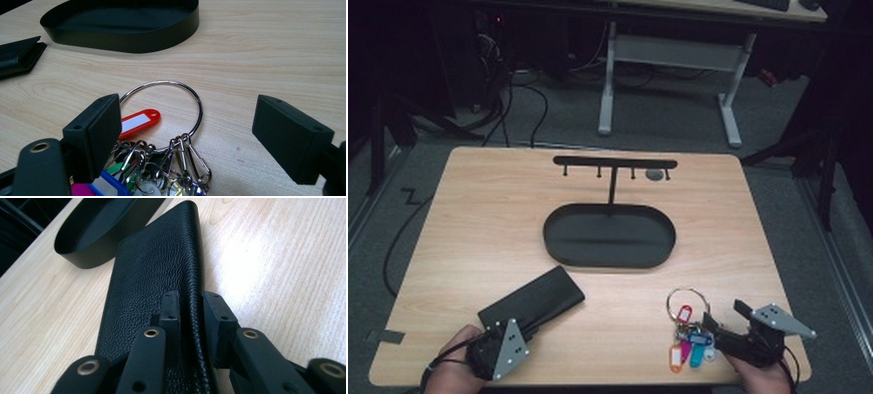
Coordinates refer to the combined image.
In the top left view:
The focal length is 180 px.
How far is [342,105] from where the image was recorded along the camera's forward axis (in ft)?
0.476

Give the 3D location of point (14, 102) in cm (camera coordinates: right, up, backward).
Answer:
(-18.9, -0.5, -21.1)

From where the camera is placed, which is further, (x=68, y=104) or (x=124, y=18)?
(x=124, y=18)

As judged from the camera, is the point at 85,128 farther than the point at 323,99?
No

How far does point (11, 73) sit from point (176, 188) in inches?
10.95

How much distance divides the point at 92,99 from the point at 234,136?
0.150 metres

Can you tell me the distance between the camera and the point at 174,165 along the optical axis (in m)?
0.129

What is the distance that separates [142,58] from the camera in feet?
0.766

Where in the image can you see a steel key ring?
(163, 111)

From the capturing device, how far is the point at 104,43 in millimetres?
252

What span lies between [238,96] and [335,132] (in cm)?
7.5

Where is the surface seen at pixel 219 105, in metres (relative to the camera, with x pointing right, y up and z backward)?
(0.043, -0.006, -0.164)

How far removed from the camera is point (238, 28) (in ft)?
0.819

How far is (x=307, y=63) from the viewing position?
0.603 ft

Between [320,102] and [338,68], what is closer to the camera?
[320,102]

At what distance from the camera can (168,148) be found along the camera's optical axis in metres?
0.132

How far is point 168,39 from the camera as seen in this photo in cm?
23.2

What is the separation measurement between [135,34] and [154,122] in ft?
0.407
